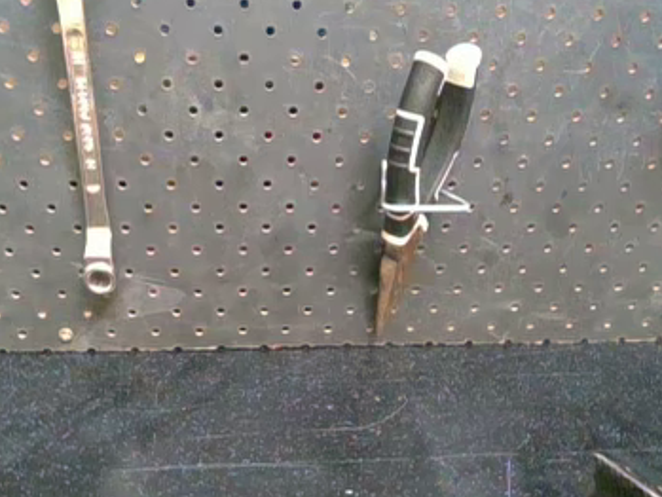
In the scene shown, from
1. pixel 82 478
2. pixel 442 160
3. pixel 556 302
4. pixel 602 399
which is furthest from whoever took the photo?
pixel 556 302

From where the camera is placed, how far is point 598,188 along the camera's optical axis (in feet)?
1.216

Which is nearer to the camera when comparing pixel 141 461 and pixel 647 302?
pixel 141 461

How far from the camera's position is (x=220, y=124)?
1.054 feet

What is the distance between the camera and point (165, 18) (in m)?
0.297

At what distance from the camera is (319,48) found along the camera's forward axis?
1.034ft

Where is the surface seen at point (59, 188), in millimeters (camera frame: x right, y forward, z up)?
(-146, 319, 32)

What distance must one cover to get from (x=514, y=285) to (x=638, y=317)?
8.9 cm

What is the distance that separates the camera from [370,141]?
0.338 m

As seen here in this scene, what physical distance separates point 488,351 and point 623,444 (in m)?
0.090

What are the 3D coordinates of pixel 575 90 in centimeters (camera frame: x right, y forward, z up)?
(13.0, 34.6, 8.5)

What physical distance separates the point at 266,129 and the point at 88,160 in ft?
0.308

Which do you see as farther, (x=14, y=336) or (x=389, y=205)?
(x=14, y=336)

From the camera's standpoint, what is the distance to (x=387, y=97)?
0.331 meters

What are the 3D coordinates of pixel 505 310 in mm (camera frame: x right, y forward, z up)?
(107, 394, -39)

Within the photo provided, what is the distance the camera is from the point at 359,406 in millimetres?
338

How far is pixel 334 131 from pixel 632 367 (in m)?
0.234

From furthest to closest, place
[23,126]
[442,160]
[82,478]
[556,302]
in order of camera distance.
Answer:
[556,302] > [442,160] > [23,126] > [82,478]

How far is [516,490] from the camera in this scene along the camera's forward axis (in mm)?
298

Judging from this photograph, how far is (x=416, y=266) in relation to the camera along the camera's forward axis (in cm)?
37.2

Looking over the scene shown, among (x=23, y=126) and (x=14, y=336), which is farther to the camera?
(x=14, y=336)

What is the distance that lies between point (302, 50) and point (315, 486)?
215 mm

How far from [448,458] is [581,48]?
22.3 cm
